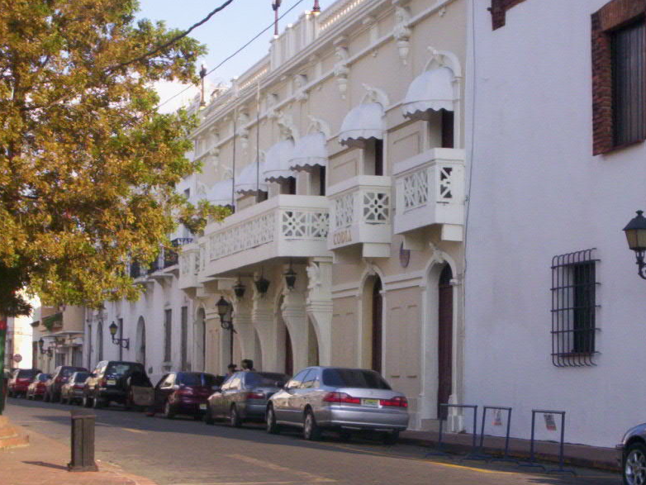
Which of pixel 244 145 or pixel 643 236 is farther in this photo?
pixel 244 145

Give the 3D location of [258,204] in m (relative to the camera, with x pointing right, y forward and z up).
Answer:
(-1.68, 31.21, 1.00)

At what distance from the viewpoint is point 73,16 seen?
64.9 feet

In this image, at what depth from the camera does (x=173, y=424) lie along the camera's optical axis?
30242mm

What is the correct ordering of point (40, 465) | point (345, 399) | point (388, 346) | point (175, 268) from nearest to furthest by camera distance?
point (40, 465) < point (345, 399) < point (388, 346) < point (175, 268)

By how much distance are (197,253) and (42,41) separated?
2227 centimetres

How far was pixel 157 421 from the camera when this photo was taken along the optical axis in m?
31.6

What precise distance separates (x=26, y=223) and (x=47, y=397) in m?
33.0

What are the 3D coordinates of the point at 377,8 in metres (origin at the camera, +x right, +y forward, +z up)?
(1.34, 29.66, 5.81)

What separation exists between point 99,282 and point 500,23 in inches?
402

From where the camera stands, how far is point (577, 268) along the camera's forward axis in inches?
854

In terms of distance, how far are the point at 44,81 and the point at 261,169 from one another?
1746 cm

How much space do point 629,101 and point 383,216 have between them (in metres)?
8.41

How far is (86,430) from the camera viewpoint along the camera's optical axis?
1452 centimetres

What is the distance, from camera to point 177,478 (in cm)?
1504

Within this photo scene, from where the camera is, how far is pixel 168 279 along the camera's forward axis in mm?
48055

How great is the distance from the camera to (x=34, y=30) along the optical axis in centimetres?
1864

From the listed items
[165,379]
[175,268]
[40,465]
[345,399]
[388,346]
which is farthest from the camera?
[175,268]

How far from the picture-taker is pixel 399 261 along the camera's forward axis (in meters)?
27.9

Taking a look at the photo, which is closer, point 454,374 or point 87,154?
point 87,154

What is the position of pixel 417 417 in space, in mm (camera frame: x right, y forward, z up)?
(2118, 26538, -3920)

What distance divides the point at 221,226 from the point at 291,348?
4.30 m

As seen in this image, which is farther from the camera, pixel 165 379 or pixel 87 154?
pixel 165 379
